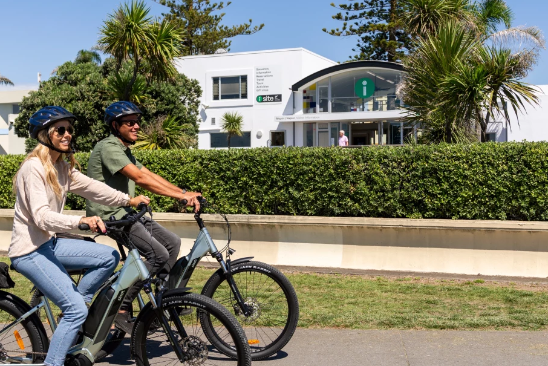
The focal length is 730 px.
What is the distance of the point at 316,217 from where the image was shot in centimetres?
1036

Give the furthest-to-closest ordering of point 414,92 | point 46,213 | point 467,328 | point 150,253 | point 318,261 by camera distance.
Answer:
point 414,92 > point 318,261 > point 467,328 > point 150,253 > point 46,213

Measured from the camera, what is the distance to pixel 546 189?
9694 millimetres

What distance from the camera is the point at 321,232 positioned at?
10375mm

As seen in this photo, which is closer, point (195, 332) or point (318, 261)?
point (195, 332)

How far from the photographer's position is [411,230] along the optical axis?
993 centimetres

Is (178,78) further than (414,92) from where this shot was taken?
Yes

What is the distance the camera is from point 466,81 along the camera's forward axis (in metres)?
12.9

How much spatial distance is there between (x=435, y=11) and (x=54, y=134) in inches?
557

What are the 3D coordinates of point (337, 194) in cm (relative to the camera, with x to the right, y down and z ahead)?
(91, 16, 1060)

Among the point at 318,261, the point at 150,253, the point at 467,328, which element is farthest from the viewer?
the point at 318,261

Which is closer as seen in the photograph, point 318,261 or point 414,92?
point 318,261

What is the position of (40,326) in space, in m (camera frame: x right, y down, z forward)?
(-1.39, 0.86, 4.38)

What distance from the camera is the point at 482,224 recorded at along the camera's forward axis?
9616 mm

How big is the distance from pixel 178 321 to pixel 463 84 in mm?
9691

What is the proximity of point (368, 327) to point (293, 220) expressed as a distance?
3901 mm

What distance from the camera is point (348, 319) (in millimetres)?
6932

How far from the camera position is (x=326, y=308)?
751 centimetres

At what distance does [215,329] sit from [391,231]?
19.6 ft

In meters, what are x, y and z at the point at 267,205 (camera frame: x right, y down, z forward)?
(-0.11, 0.34, 11.05)

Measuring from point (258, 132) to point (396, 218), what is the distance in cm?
3467

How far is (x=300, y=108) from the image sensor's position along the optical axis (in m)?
43.9

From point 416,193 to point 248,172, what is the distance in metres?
2.53
